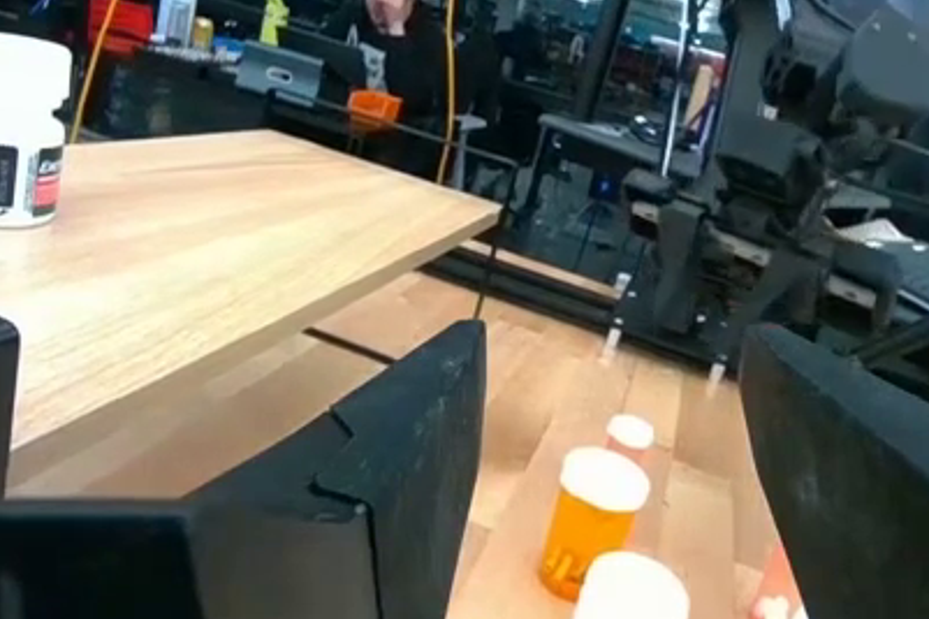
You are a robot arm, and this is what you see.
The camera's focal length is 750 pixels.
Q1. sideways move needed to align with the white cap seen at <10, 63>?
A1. 20.2cm to the left

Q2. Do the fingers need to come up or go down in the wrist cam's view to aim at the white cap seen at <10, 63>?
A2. Up

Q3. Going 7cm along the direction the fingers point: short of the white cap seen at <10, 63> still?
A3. Yes

